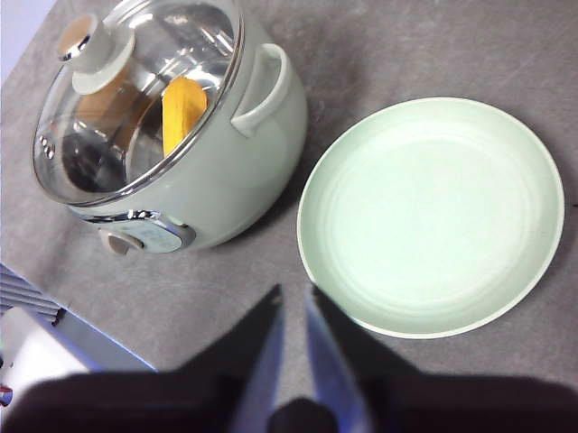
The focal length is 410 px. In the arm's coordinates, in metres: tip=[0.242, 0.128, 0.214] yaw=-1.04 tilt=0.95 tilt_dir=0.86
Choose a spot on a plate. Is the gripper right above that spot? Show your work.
Plate: pixel (430, 218)
Where the gripper would land: (408, 377)
Error right in the picture ≈ 0.034 m
Error up in the picture ≈ 0.118 m
Picture right, in the arm's axes = (cos(yaw), sin(yaw)) = (cos(-1.04), sin(-1.04)) = (0.506, -0.862)
Picture up, in the arm's axes = (-sin(yaw), cos(yaw)) = (0.862, 0.506)
Move = error right * picture right + error up * picture up = 0.034 * (0.506, -0.862) + 0.118 * (0.862, 0.506) = (0.119, 0.030) m
Target = tip + move = (0.242, 0.128) + (0.119, 0.030) = (0.361, 0.158) m
Length of the move = sqrt(0.119^2 + 0.030^2) = 0.123 m
Lined up (within 0.02 m)? 0.123 >= 0.02, so no
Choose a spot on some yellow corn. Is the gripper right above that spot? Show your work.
Yellow corn: pixel (185, 96)
Where the gripper would land: (408, 377)
Error right in the picture ≈ -0.171 m
Error up in the picture ≈ 0.257 m
Picture right, in the arm's axes = (cos(yaw), sin(yaw)) = (cos(-1.04), sin(-1.04)) = (0.506, -0.862)
Picture up, in the arm's axes = (-sin(yaw), cos(yaw)) = (0.862, 0.506)
Move = error right * picture right + error up * picture up = -0.171 * (0.506, -0.862) + 0.257 * (0.862, 0.506) = (0.135, 0.277) m
Target = tip + move = (0.242, 0.128) + (0.135, 0.277) = (0.377, 0.405) m
Length of the move = sqrt(0.135^2 + 0.277^2) = 0.308 m
Lined up (within 0.02 m)? 0.308 >= 0.02, so no
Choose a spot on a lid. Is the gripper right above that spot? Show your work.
Lid: pixel (97, 148)
Where the gripper would land: (408, 377)
Error right in the picture ≈ -0.263 m
Error up in the picture ≈ 0.214 m
Picture right, in the arm's axes = (cos(yaw), sin(yaw)) = (cos(-1.04), sin(-1.04)) = (0.506, -0.862)
Picture up, in the arm's axes = (-sin(yaw), cos(yaw)) = (0.862, 0.506)
Move = error right * picture right + error up * picture up = -0.263 * (0.506, -0.862) + 0.214 * (0.862, 0.506) = (0.051, 0.335) m
Target = tip + move = (0.242, 0.128) + (0.051, 0.335) = (0.293, 0.463) m
Length of the move = sqrt(0.051^2 + 0.335^2) = 0.339 m
Lined up (within 0.02 m)? 0.339 >= 0.02, so no
